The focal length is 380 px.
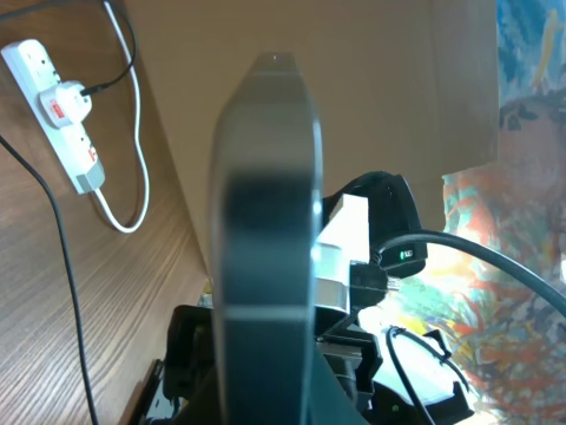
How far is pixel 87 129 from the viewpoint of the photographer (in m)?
0.59

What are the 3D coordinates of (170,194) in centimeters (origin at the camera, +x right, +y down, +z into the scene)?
(-26.4, -4.3, 89.1)

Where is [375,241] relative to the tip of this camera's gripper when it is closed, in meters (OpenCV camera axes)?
(0.057, -0.017, 0.130)

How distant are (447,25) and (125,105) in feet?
2.25

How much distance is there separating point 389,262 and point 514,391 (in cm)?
359.9

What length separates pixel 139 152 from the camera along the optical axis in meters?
0.76

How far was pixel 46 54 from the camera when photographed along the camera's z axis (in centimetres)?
49.1

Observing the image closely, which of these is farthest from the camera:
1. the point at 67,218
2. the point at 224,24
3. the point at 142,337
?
the point at 224,24

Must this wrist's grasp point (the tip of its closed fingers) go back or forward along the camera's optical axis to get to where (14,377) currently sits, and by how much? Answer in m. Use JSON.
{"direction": "forward", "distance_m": 0.287}

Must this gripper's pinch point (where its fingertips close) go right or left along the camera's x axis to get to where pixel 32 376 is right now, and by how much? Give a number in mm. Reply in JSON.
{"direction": "left", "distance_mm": 269}

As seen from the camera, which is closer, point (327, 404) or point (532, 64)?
point (327, 404)

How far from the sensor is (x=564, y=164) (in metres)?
2.33

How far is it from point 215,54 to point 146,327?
58.8cm

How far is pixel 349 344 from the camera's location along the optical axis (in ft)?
0.59

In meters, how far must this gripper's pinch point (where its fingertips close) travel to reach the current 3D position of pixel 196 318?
0.09

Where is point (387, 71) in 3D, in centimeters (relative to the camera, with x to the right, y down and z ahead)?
(23.2, -31.3, 85.3)

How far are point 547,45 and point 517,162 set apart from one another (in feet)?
2.14

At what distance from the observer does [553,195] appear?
7.847 ft

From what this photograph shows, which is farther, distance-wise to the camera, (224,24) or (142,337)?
(224,24)

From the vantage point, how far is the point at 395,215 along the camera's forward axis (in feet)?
0.75

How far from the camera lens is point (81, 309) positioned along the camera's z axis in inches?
19.88

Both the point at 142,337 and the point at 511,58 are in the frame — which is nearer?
the point at 142,337

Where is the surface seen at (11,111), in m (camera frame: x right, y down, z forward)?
(-0.322, -0.119, 0.443)

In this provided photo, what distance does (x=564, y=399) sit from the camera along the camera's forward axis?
304.9cm

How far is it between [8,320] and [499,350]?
10.676 ft

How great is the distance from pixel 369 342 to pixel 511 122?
2.51m

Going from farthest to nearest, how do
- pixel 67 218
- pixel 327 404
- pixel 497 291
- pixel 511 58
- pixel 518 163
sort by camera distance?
1. pixel 497 291
2. pixel 518 163
3. pixel 511 58
4. pixel 67 218
5. pixel 327 404
